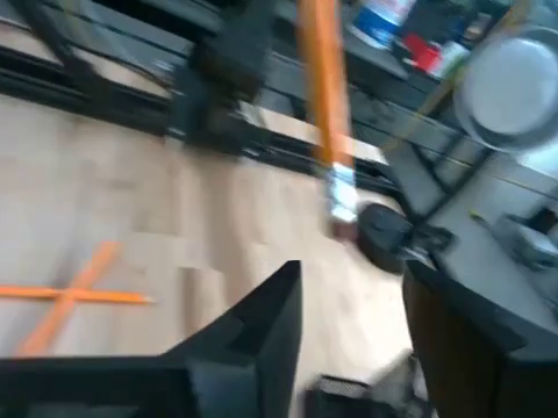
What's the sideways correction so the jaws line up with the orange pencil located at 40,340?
left by 0.22 metres
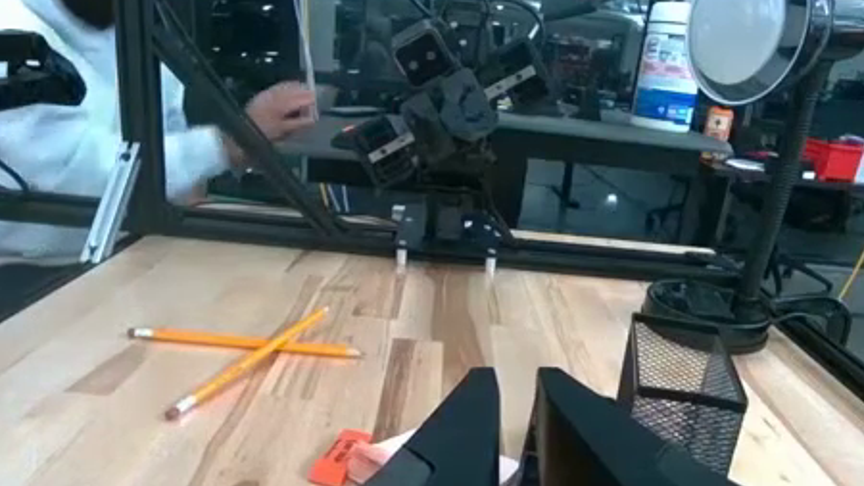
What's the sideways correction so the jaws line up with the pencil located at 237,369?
left by 0.18 metres
